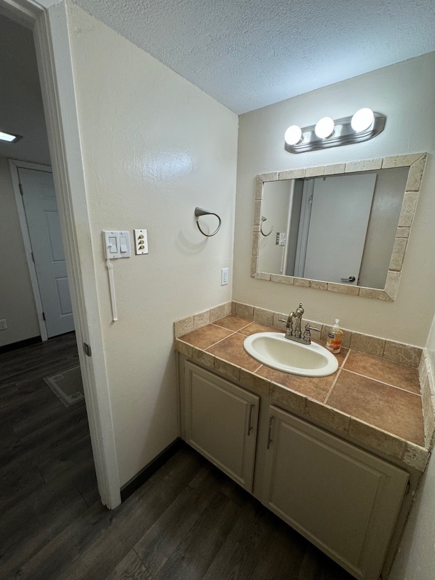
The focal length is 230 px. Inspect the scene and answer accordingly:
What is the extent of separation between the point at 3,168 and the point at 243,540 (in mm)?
3759

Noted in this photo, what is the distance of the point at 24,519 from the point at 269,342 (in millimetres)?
1583

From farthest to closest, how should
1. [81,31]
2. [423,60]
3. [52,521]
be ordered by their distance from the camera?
1. [52,521]
2. [423,60]
3. [81,31]

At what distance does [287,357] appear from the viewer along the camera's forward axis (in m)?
1.36

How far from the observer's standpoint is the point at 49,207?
9.35ft

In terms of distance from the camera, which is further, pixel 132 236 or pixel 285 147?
pixel 285 147

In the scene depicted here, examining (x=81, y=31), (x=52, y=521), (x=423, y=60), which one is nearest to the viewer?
(x=81, y=31)

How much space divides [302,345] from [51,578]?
60.8 inches

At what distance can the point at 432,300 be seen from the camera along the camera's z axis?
106 centimetres

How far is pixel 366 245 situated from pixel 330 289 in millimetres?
294

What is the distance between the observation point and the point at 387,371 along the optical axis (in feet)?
3.65

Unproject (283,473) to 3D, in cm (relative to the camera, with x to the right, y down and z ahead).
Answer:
(31, 86, 108)

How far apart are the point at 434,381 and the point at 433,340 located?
20 cm

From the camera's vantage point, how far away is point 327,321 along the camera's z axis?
1385mm

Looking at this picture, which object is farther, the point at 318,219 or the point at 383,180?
the point at 318,219

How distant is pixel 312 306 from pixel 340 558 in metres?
1.13

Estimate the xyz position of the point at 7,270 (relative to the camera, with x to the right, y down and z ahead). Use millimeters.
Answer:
(-2382, -216, 2600)

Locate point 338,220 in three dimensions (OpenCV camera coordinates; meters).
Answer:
(0.68, -0.39, 1.29)

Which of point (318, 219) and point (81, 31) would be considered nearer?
point (81, 31)

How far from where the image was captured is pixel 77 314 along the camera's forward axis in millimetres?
1006

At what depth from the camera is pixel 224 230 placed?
5.26ft

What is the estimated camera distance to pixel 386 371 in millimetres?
1110

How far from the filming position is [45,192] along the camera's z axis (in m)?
2.80
